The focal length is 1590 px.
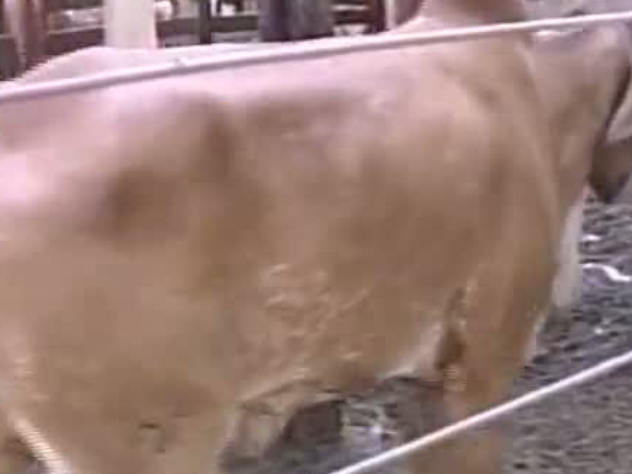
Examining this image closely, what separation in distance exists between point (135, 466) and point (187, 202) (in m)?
0.36

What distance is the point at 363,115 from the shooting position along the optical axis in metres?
2.47

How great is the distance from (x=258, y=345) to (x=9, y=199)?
18.9 inches

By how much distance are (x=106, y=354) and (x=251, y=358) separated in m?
0.31

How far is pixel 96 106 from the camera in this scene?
211 centimetres

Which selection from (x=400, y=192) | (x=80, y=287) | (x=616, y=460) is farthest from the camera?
(x=616, y=460)

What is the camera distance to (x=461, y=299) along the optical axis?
2659 mm

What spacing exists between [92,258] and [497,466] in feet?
3.57

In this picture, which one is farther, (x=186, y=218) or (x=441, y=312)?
(x=441, y=312)

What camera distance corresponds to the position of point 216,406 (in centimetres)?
221

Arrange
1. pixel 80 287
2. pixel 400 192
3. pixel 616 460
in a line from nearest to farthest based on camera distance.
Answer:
1. pixel 80 287
2. pixel 400 192
3. pixel 616 460

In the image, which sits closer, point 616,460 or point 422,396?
point 422,396

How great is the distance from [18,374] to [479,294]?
931 millimetres

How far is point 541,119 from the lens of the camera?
9.60ft

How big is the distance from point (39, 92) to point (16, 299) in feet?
2.73

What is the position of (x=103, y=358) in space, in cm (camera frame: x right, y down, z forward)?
(-27, 16, 203)

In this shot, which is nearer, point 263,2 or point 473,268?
point 473,268

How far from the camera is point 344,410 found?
396 cm

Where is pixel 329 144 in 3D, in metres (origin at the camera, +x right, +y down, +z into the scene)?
(0.02, -0.14, 2.40)

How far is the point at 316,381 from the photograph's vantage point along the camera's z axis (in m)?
2.48

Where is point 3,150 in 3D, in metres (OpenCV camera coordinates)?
(-0.40, -0.11, 2.01)

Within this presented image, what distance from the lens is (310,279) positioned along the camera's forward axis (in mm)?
2348

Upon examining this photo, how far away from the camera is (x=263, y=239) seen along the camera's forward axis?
226 cm
